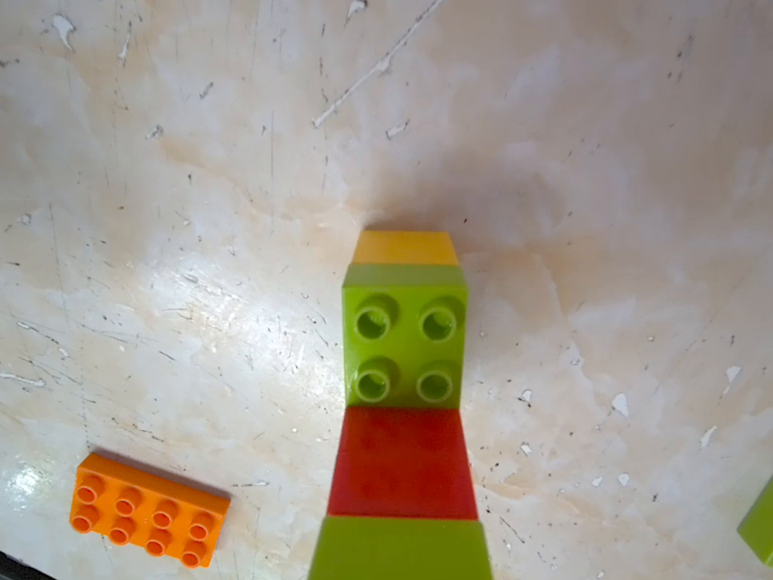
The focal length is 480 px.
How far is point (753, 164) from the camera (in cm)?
16.3
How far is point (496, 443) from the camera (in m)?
0.21
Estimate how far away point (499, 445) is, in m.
0.21
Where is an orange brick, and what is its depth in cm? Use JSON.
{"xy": [139, 509], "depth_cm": 21.0}
